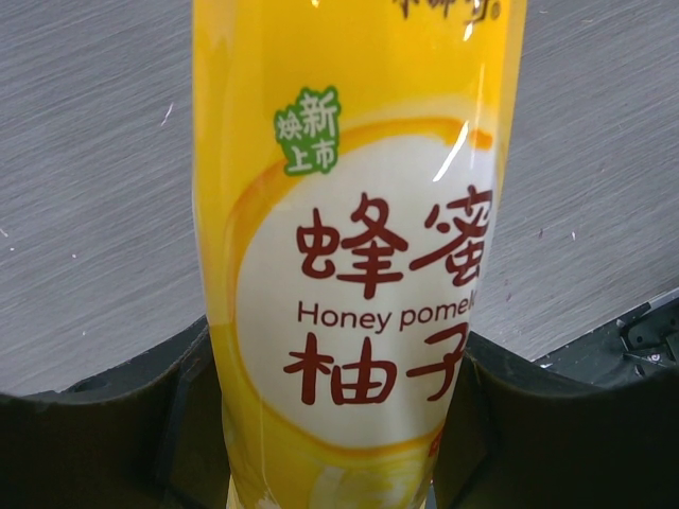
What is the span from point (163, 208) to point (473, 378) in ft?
1.197

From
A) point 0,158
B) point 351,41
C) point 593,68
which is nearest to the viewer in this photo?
point 351,41

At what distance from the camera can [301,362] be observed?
0.080 meters

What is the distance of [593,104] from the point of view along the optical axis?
1.406 ft

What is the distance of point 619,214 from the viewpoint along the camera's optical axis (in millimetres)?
429

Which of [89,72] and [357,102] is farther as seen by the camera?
[89,72]

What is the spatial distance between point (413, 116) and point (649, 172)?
487mm

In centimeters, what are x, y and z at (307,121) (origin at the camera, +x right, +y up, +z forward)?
(-0.5, 2.1, 6.5)

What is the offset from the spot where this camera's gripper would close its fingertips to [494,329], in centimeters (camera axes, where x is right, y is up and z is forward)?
(15.8, -5.4, 26.6)

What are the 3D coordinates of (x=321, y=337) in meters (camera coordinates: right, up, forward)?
(-0.003, -0.015, 0.077)

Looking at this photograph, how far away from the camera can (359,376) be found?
0.270ft

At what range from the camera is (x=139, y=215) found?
391 millimetres

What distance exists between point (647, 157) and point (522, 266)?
0.180 m

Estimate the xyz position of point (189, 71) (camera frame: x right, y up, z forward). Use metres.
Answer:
(-0.145, 0.178, 0.397)

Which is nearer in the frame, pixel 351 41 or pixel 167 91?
pixel 351 41

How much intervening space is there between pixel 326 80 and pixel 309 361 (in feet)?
0.164

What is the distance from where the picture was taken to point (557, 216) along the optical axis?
423mm

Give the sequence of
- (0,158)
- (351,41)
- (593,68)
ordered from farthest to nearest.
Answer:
1. (593,68)
2. (0,158)
3. (351,41)

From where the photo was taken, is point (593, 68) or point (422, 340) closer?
point (422, 340)

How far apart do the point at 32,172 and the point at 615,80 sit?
1.927 ft

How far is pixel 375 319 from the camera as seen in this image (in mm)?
76

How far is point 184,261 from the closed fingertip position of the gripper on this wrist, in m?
0.284

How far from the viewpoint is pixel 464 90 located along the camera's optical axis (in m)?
0.065

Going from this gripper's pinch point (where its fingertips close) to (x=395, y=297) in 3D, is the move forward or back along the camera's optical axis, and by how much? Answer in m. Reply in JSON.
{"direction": "back", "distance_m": 0.074}

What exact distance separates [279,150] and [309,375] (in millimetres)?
44

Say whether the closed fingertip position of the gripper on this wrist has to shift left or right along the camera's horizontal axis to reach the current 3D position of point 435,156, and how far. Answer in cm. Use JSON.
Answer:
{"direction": "right", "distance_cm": 1.9}

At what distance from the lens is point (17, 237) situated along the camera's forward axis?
1.253 ft
